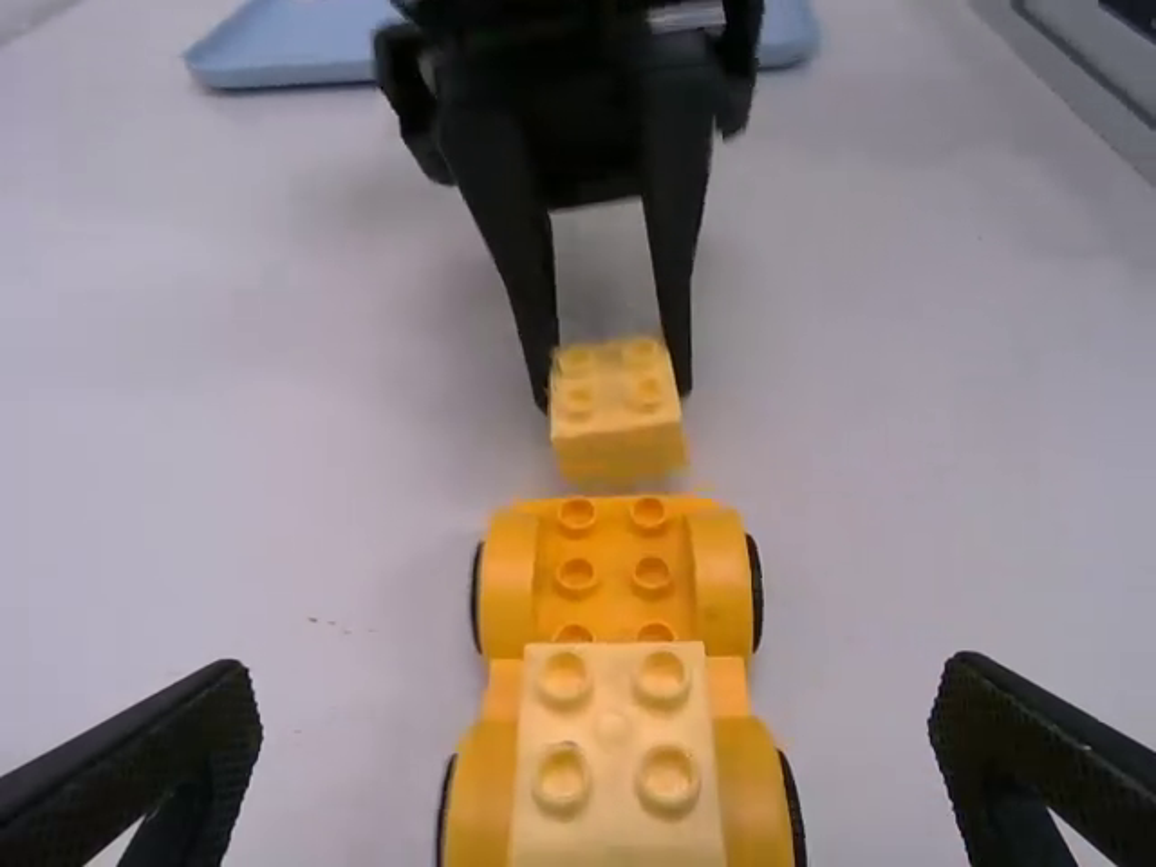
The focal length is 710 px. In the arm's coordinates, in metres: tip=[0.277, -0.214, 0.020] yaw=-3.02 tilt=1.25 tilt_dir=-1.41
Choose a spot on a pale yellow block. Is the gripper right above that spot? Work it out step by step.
Pale yellow block: pixel (615, 779)
Spot straight below the gripper: (612, 757)
Offset right in the picture: about 0.001 m
Offset up in the picture: about -0.003 m
Picture right, in the arm's axes = (cos(yaw), sin(yaw)) = (cos(-3.02), sin(-3.02)) = (-0.993, -0.121)
Picture up, in the arm's axes = (-sin(yaw), cos(yaw)) = (0.121, -0.993)
Move = offset right * picture right + offset up * picture up = 0.001 * (-0.993, -0.121) + (-0.003) * (0.121, -0.993) = (-0.001, 0.003) m
Goal = tip + move = (0.277, -0.214) + (-0.001, 0.003) = (0.276, -0.211) m
Distance to move = sqrt((-0.001)^2 + 0.003^2) = 0.003 m
Lined up (within 0.02 m)? 0.003 < 0.02, so yes
